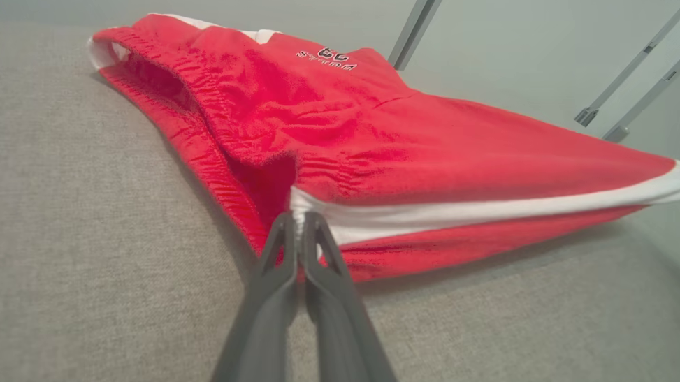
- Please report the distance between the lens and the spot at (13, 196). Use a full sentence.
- The distance between the camera and the spot at (13, 196) comes out to 118 millimeters.
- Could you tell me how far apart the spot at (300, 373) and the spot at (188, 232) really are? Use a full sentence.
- The 3D distance between the spot at (300, 373) and the spot at (188, 232) comes to 71 millimeters.
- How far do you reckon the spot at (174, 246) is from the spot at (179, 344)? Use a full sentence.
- The direct distance between the spot at (174, 246) and the spot at (179, 344) works out to 40 millimeters.
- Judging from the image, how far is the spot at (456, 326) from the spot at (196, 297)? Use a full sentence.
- Between the spot at (456, 326) and the spot at (196, 297), the distance is 116 millimeters.
